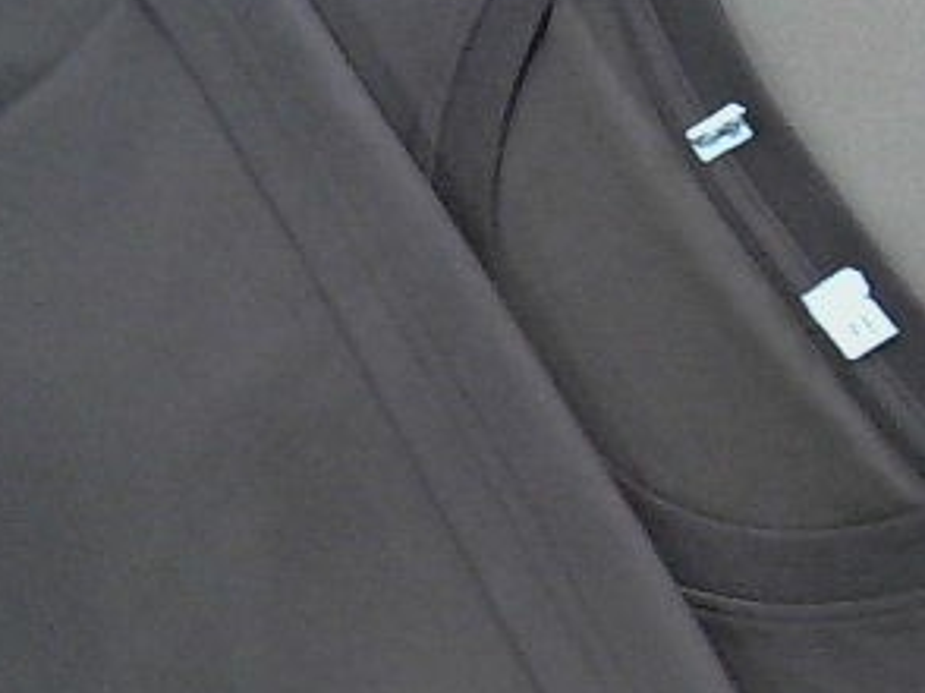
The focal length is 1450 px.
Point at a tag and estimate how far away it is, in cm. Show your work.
Pixel: (841, 307)
Edges: (826, 278), (873, 349)
Size in pixels = √((873 − 826)² + (349 − 278)²) = 85 px
Physical size ≈ 1.9 cm
Depth = focal length × physical size ÷ size in pixels = 1450 × 1.9 ÷ 85 = 32.4 cm
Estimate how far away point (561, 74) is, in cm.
35.0
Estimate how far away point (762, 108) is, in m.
0.335
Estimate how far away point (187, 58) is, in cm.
38.4
